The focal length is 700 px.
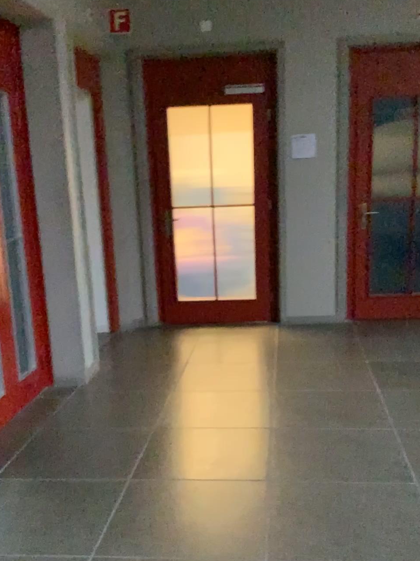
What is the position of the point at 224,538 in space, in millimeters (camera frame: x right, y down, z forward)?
(56, 1047, 2768)

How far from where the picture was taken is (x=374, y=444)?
365cm

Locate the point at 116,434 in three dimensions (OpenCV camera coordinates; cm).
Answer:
(-54, 88, 393)

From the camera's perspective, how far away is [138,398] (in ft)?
14.9

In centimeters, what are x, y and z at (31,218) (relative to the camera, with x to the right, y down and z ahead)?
(-117, -40, 463)

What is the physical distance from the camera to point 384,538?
8.93 feet

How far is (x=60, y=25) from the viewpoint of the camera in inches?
185

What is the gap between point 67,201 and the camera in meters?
4.81

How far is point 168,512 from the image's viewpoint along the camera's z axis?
300 cm

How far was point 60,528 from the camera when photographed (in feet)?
9.47

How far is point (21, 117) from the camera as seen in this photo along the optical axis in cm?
447

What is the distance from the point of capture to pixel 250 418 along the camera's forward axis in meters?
4.10
